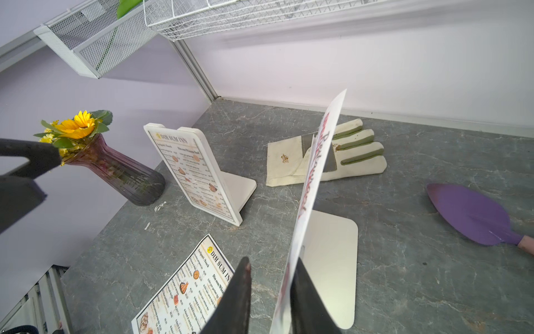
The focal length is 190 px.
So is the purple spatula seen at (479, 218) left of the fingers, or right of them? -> right
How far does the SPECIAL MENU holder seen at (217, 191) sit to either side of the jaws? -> 9.9 cm to the left
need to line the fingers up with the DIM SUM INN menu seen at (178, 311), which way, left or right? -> left
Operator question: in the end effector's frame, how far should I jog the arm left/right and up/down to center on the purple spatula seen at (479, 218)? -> 30.1 cm to the right / 9.9 cm down
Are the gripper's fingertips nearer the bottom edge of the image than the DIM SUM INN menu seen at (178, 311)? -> no
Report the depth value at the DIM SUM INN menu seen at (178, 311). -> roughly 35.0 cm
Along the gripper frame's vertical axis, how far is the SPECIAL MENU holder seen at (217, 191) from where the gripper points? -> 11.9 cm down
